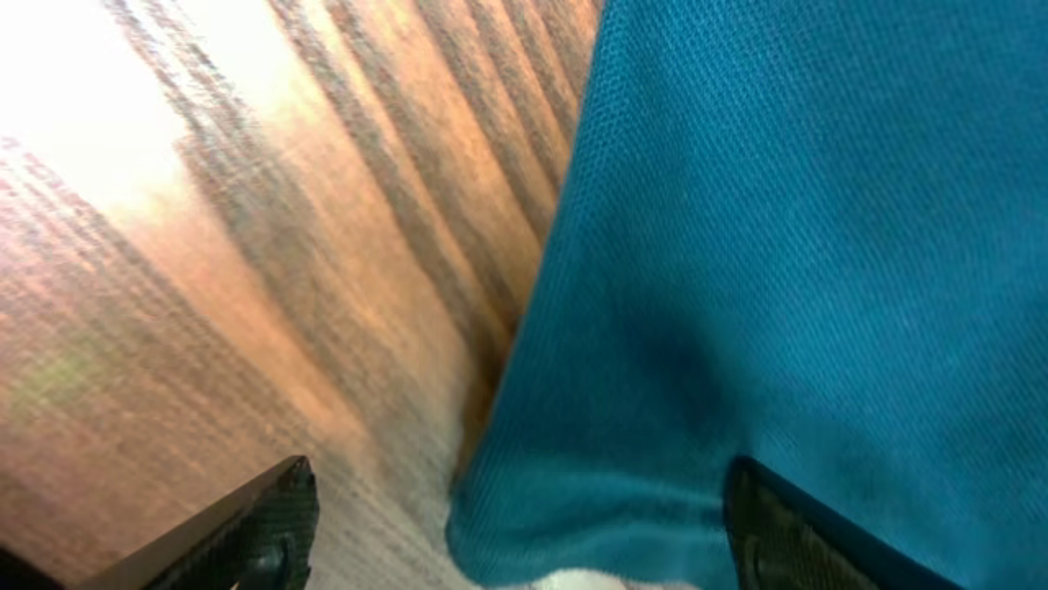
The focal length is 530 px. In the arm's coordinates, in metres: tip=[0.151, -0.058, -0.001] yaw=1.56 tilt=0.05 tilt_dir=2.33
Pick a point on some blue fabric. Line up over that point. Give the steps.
Blue fabric: pixel (788, 312)
Going straight down, the gripper lands at: (519, 462)
Error right in the picture ≈ 0.048 m
Error up in the picture ≈ 0.030 m
Picture right, in the arm's axes = (cos(yaw), sin(yaw)) = (cos(1.56), sin(1.56)) = (0.011, 1.000)
Picture up, in the arm's axes = (-sin(yaw), cos(yaw)) = (-1.000, 0.011)
Move = error right × picture right + error up × picture up = 0.048 × (0.011, 1.000) + 0.030 × (-1.000, 0.011) = (-0.029, 0.048) m
Target = tip + move = (0.151, -0.058) + (-0.029, 0.048) = (0.122, -0.010) m
Distance to move = √((-0.029)² + 0.048²) = 0.056 m
Lined up before moving (within 0.02 m)? 0.056 ≥ 0.02, so no
